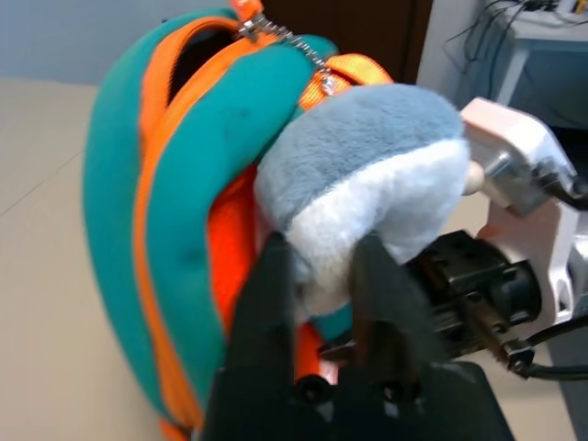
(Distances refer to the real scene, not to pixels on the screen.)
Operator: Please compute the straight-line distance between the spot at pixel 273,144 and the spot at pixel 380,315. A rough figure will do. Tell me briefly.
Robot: About 71 mm.
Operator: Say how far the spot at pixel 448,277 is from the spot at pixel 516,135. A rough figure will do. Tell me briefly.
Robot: My estimate is 71 mm.
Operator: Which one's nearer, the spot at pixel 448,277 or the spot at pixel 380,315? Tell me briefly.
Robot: Closer: the spot at pixel 380,315
